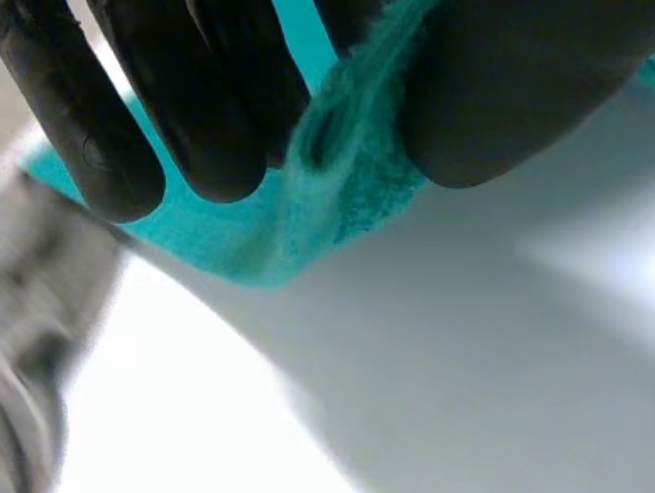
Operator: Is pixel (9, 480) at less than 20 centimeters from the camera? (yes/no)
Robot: No
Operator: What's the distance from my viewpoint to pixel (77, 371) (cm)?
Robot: 31.5 centimeters
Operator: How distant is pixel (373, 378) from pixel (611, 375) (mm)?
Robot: 75 millimeters
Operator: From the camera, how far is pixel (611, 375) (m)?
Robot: 0.199 meters
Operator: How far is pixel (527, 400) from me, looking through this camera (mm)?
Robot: 205 millimeters
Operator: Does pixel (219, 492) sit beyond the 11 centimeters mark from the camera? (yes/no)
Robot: Yes
